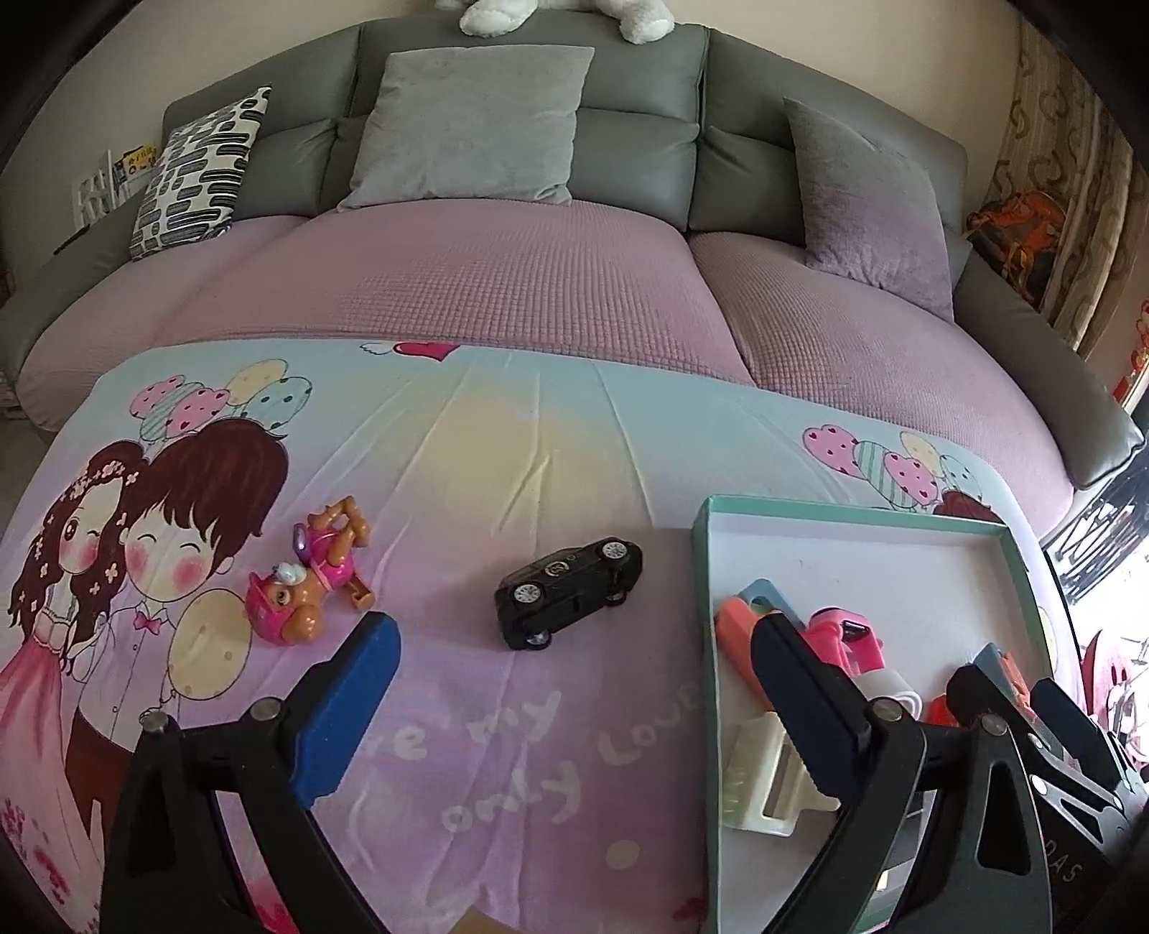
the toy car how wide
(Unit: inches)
Approx. 1.3 inches
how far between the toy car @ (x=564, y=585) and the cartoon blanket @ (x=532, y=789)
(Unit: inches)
Approx. 3.6 inches
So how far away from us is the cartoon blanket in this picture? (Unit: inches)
Approx. 6.1 inches
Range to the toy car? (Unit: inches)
Approx. 7.3 inches
